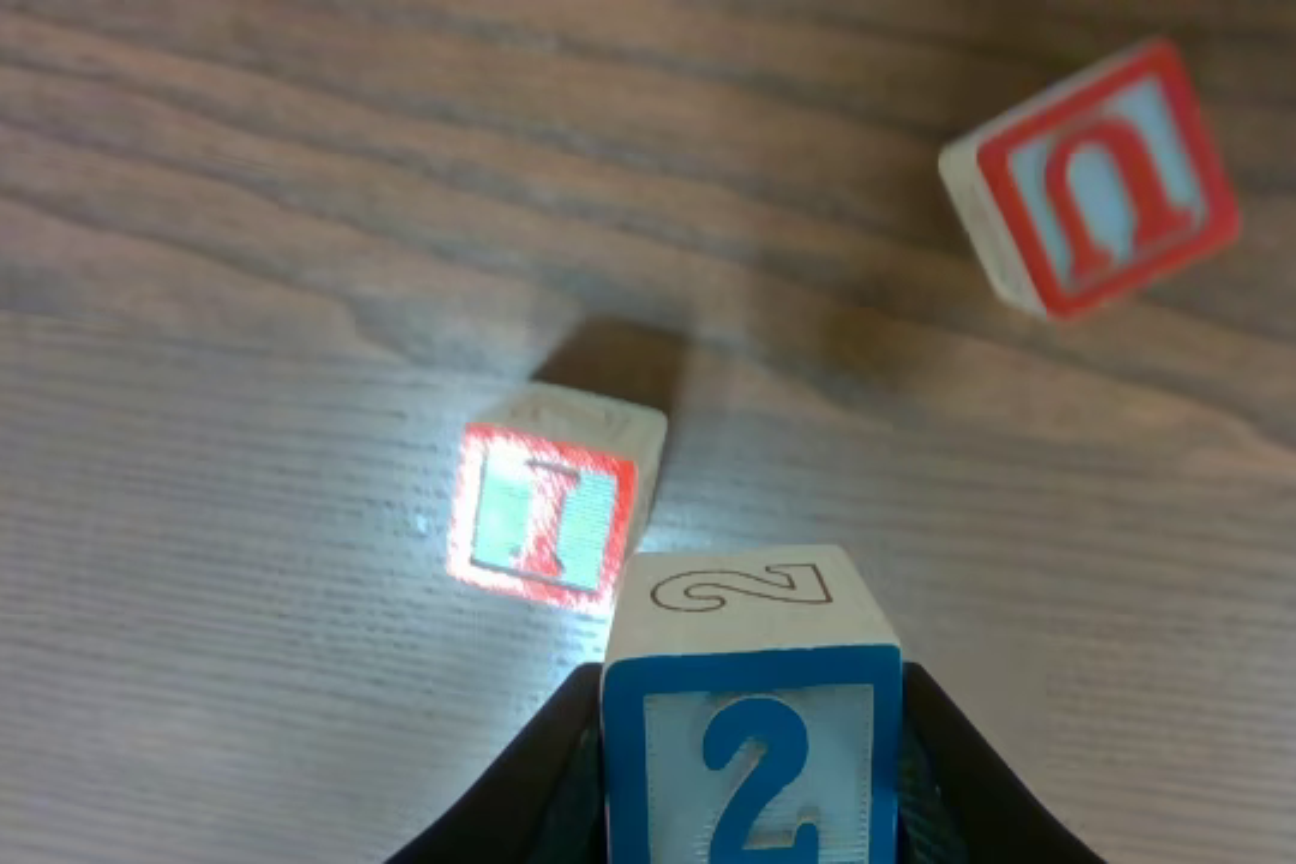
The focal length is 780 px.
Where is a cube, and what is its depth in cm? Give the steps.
Location: (752, 682)
Endpoints: (603, 705), (901, 705)
Span in pixels = 901 − 603 = 298 px
Actual span ≈ 3.0 cm
Distance from the camera = focal length × actual span ÷ span in pixels = 780 × 3.0 ÷ 298 = 7.9 cm
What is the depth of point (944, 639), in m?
0.167
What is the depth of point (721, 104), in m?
0.139
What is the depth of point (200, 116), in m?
0.145
